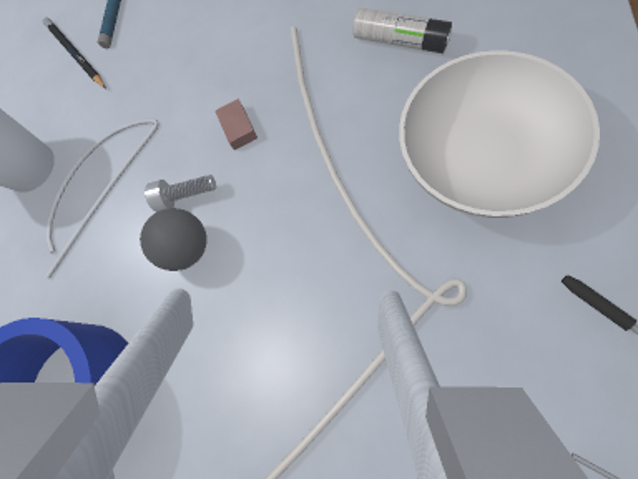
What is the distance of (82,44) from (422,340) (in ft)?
1.31

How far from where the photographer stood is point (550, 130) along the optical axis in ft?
0.84

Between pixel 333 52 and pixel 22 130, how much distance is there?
25.1cm

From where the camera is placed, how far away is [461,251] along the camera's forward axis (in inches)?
9.89

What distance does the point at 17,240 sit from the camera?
0.31 m

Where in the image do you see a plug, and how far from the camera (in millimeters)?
(608,310), 220 millimeters

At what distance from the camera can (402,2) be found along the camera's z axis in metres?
0.32

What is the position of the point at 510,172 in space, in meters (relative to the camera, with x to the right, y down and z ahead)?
(0.126, -0.044, 0.257)

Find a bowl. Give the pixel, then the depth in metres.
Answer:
[499,133], 0.266 metres

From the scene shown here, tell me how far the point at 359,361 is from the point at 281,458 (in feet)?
0.24

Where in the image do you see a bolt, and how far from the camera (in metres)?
(170, 193), 0.283 metres

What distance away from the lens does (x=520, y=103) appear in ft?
0.87

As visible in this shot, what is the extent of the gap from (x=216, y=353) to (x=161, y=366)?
6.51 inches

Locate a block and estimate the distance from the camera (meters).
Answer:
[236, 123], 0.297 meters

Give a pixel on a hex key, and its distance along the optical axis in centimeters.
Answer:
[603,473], 20.2 centimeters

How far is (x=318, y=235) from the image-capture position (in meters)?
0.27

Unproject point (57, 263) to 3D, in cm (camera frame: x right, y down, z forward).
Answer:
(-20.1, 1.9, 29.7)

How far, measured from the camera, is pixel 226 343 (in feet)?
0.85

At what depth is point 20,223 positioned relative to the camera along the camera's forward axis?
31.8cm

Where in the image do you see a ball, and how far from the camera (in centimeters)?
[173,240], 24.5 centimeters
